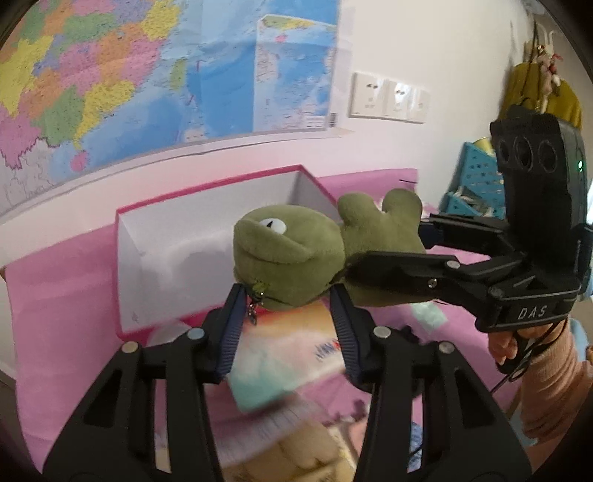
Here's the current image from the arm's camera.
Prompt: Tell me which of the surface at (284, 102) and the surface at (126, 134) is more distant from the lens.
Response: In terms of distance to the camera, between the surface at (284, 102) and the surface at (126, 134) the larger belongs to the surface at (284, 102).

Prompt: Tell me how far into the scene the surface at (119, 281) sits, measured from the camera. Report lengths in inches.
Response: Looking through the camera, the surface at (119, 281) is about 7.3 inches away.

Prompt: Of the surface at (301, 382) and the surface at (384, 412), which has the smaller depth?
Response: In the depth comparison of the surface at (301, 382) and the surface at (384, 412), the closer one is the surface at (384, 412).

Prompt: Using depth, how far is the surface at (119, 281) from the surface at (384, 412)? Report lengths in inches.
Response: The distance from the surface at (119, 281) to the surface at (384, 412) is 9.7 inches.

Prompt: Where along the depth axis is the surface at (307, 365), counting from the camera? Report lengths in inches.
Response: The surface at (307, 365) is at a depth of 7.0 inches.

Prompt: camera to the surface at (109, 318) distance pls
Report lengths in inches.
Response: The range from the camera to the surface at (109, 318) is 9.1 inches.

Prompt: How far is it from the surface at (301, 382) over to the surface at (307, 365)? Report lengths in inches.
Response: Measured in 3D, the distance from the surface at (301, 382) to the surface at (307, 365) is 0.7 inches.

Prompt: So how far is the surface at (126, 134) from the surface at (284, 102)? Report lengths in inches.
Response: The distance from the surface at (126, 134) to the surface at (284, 102) is 9.3 inches.

